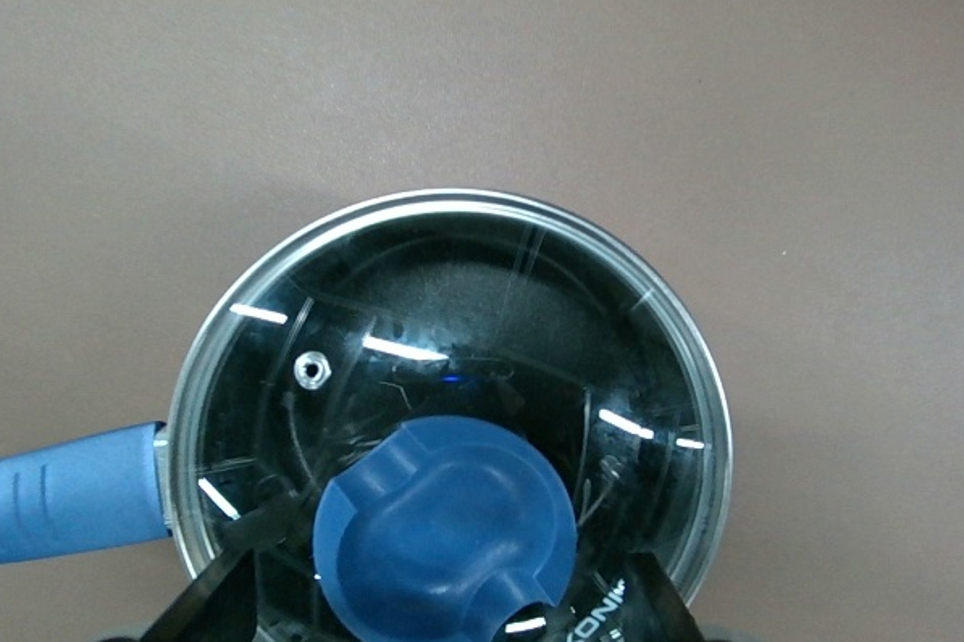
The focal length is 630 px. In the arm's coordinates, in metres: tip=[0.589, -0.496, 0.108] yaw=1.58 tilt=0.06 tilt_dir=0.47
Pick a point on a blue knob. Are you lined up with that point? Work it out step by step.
Blue knob: at (443, 541)
Where the gripper would land: (442, 564)
Gap right in the image ≈ 0.001 m
Gap up in the image ≈ 0.015 m
Image right, in the arm's axes = (cos(yaw), sin(yaw)) = (cos(1.58), sin(1.58)) = (-0.009, 1.000)
Image up, in the arm's axes = (-sin(yaw), cos(yaw)) = (-1.000, -0.009)
Move = gap right * image right + gap up * image up = 0.001 * (-0.009, 1.000) + 0.015 * (-1.000, -0.009) = (-0.015, 0.001) m
New position = tip + move = (0.589, -0.496) + (-0.015, 0.001) = (0.574, -0.495) m
Length of the move = sqrt((-0.015)^2 + 0.001^2) = 0.015 m
Lined up (within 0.02 m)? 0.015 < 0.02, so yes
